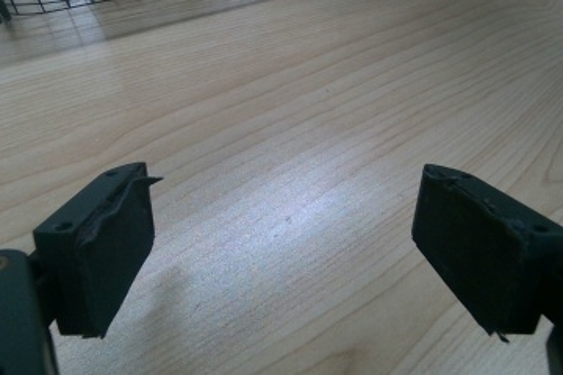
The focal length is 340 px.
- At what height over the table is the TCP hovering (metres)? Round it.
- Approximately 0.03 m.
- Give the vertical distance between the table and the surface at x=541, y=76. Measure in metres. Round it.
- Approximately 0.00 m.
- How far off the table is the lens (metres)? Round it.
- Approximately 0.13 m.
